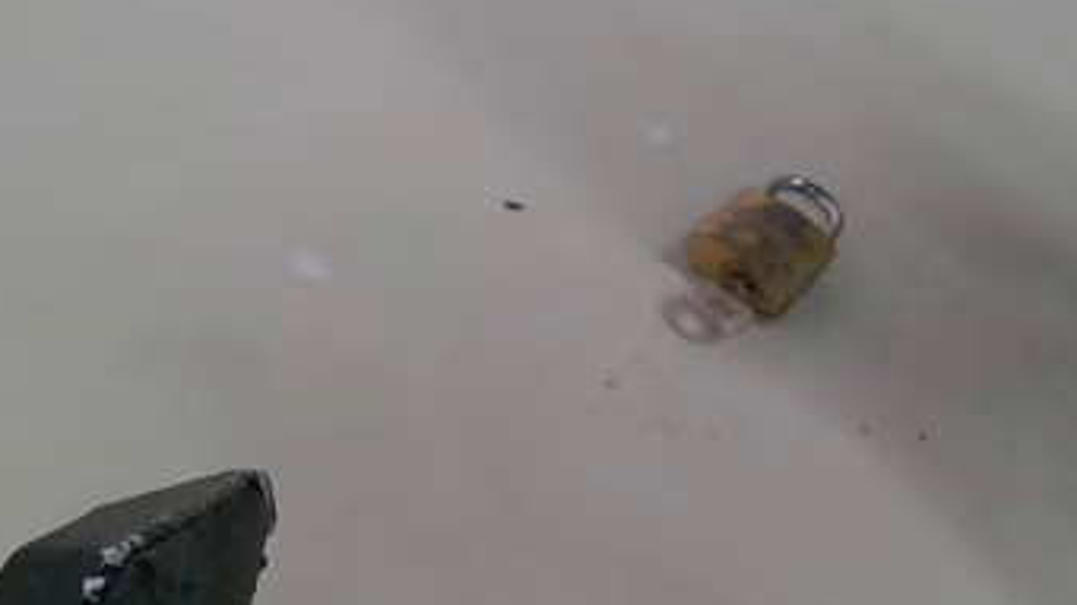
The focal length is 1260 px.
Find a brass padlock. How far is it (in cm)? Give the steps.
Location: (764, 248)
Edges: (732, 201), (810, 280)
Span in pixels = sqrt((810 - 732)^2 + (280 - 201)^2) = 111 px
Actual span: about 2.2 cm
Distance = focal length * actual span / span in pixels = 1260 * 2.2 / 111 = 25.0 cm
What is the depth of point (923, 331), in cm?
25.4
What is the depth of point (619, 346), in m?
0.224
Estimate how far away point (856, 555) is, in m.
0.211
